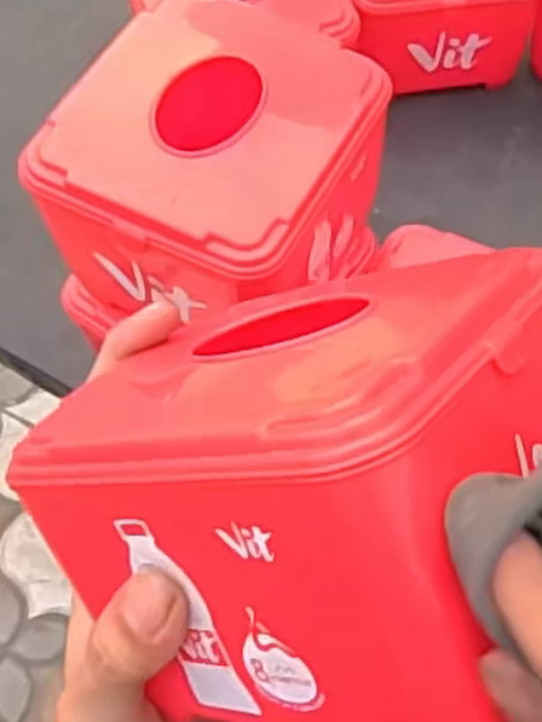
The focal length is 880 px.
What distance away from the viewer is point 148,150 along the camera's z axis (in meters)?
0.366

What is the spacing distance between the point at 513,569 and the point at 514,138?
48.7 centimetres

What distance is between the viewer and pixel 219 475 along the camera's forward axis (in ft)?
0.611

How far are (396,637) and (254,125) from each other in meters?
0.242

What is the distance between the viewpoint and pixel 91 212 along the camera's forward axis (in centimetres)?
36.5

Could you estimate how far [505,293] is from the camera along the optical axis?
0.678ft

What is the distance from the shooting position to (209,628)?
216mm

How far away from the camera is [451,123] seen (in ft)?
1.988

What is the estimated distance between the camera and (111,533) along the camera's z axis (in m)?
0.218

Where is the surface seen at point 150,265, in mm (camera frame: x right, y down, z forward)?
(-48, -39, 389)

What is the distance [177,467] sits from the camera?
0.195 meters

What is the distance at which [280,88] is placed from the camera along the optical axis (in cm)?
37.7

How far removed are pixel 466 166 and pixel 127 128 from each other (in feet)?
0.939

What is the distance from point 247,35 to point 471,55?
0.233 metres

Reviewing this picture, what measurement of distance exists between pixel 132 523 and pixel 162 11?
267 mm

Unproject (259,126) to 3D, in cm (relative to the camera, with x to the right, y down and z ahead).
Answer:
(-0.2, -9.4, 36.9)

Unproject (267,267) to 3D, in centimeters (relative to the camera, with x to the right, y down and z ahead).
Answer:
(0.1, -3.5, 34.7)
